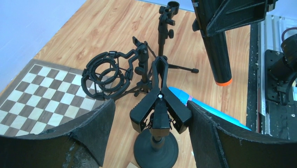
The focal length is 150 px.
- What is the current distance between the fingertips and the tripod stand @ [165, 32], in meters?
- 0.249 m
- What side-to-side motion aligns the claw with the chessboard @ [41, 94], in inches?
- left: 12.1 in
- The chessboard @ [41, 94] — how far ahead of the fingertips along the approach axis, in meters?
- 0.163 m
